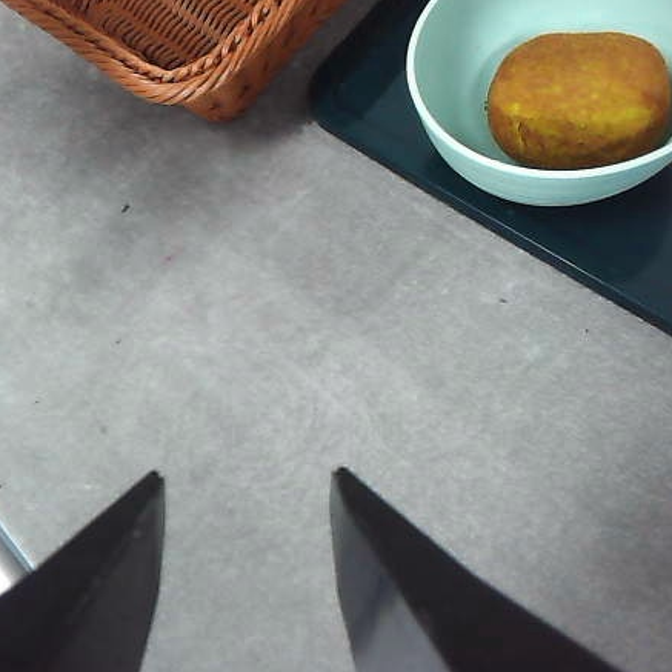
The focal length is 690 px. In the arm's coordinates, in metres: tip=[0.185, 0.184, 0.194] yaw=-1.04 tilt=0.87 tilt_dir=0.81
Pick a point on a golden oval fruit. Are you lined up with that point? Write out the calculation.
Golden oval fruit: at (580, 100)
Where the gripper would land if it went straight down: (380, 590)
Offset right in the image ≈ 0.096 m
Offset up in the image ≈ 0.170 m
Image right, in the arm's axes = (cos(yaw), sin(yaw)) = (cos(-1.04), sin(-1.04)) = (0.506, -0.862)
Image up, in the arm's axes = (-sin(yaw), cos(yaw)) = (0.862, 0.506)
Move = offset right * image right + offset up * image up = 0.096 * (0.506, -0.862) + 0.170 * (0.862, 0.506) = (0.195, 0.003) m
New position = tip + move = (0.185, 0.184) + (0.195, 0.003) = (0.380, 0.187) m
Length of the move = sqrt(0.195^2 + 0.003^2) = 0.195 m
Lined up (within 0.02 m)? 0.195 >= 0.02, so no
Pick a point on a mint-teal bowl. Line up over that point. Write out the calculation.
Mint-teal bowl: at (442, 53)
Where the gripper would land if it went straight down: (380, 590)
Offset right in the image ≈ 0.050 m
Offset up in the image ≈ 0.211 m
Image right, in the arm's axes = (cos(yaw), sin(yaw)) = (cos(-1.04), sin(-1.04)) = (0.506, -0.862)
Image up, in the arm's axes = (-sin(yaw), cos(yaw)) = (0.862, 0.506)
Move = offset right * image right + offset up * image up = 0.050 * (0.506, -0.862) + 0.211 * (0.862, 0.506) = (0.207, 0.064) m
New position = tip + move = (0.185, 0.184) + (0.207, 0.064) = (0.392, 0.248) m
Length of the move = sqrt(0.207^2 + 0.064^2) = 0.217 m
Already lined up (within 0.02 m)? 0.217 >= 0.02, so no
